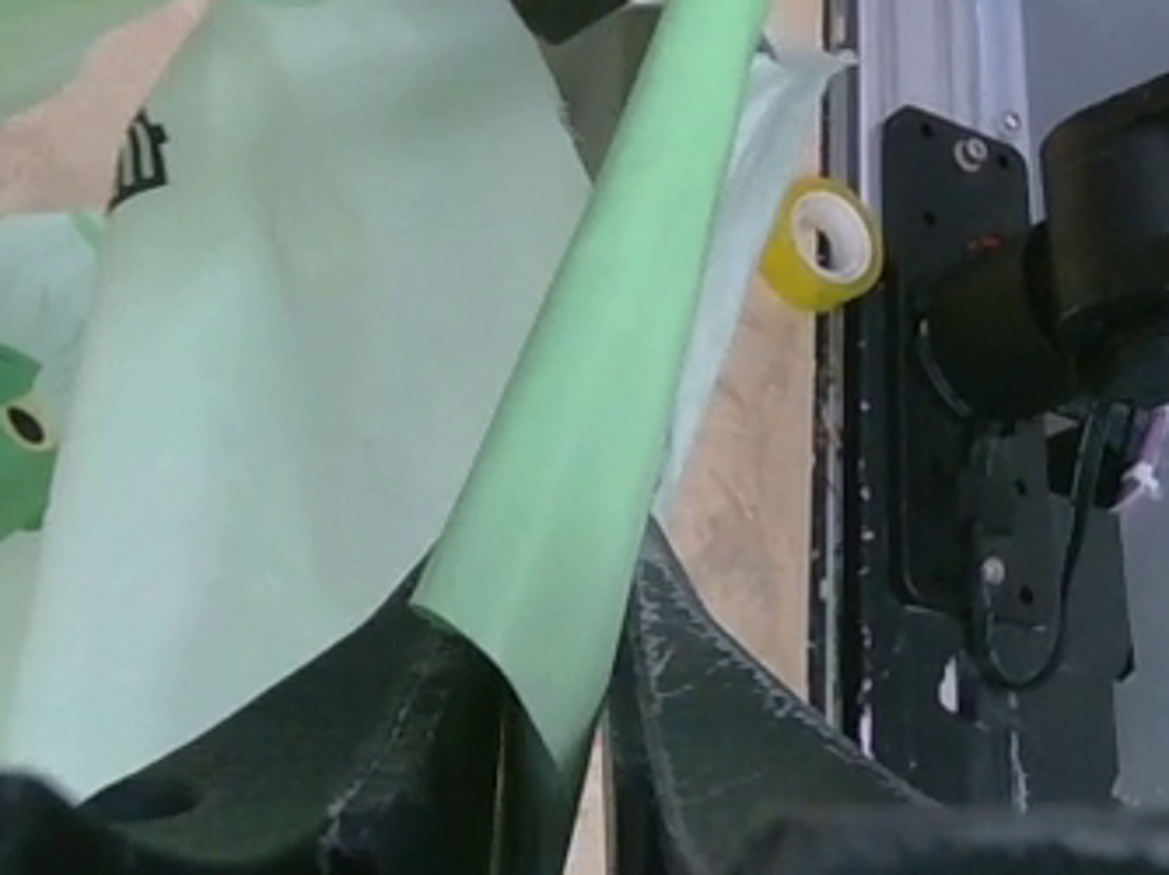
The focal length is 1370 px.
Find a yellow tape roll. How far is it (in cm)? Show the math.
Location: (827, 253)
Edge pixels: (806, 310), (846, 191)
Size in the image = √((846 − 806)² + (310 − 191)²) = 126 px
Actual size ≈ 4.7 cm
Distance = focal length × actual size ÷ size in the image = 1370 × 4.7 ÷ 126 = 51.1 cm
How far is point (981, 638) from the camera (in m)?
0.473
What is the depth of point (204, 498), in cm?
18.4
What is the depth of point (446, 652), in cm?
10.1
